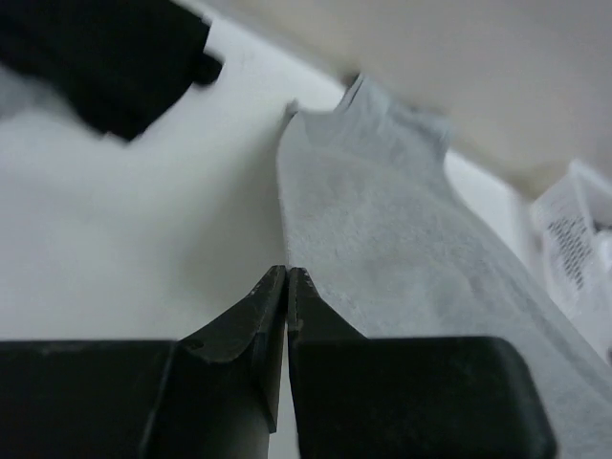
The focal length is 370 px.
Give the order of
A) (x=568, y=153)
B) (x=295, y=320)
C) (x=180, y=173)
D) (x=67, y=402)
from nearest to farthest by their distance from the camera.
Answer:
(x=67, y=402), (x=295, y=320), (x=180, y=173), (x=568, y=153)

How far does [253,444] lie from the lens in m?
0.072

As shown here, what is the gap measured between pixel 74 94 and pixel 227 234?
195mm

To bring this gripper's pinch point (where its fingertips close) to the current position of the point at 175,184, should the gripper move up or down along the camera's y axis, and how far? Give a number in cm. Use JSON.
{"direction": "up", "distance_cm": 7.0}

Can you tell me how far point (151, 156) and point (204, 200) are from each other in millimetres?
70

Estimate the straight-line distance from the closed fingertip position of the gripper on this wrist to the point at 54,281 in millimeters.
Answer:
248

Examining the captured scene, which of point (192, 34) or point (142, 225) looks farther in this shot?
point (192, 34)

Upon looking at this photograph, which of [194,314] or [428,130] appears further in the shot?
[428,130]

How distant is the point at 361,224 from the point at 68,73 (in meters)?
0.343

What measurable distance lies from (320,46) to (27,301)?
20.42 inches

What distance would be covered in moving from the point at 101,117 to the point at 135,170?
0.194ft

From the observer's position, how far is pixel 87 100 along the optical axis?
35.2cm

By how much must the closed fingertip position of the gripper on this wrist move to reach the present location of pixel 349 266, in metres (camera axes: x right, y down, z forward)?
(0.062, 0.019, 0.274)

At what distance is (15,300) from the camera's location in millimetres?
284

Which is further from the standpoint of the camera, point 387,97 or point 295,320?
point 387,97

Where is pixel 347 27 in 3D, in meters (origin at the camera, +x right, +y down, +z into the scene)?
(0.072, -0.308, 0.549)

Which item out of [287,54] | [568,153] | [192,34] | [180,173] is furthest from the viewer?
[568,153]

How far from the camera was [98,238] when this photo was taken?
331mm

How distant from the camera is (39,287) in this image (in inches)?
11.61

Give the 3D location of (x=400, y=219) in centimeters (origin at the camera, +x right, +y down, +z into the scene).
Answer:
(13.6, -2.1, 50.2)

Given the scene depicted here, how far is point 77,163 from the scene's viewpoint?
34.8 cm

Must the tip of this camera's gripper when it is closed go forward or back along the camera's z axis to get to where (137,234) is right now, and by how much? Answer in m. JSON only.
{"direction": "forward", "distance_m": 0.200}

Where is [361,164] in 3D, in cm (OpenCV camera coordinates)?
(8.9, -9.9, 52.6)

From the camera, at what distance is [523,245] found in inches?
27.26

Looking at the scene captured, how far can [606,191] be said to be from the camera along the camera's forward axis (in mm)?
750

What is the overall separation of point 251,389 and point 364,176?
1.584 feet

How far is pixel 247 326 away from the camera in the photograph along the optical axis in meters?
0.086
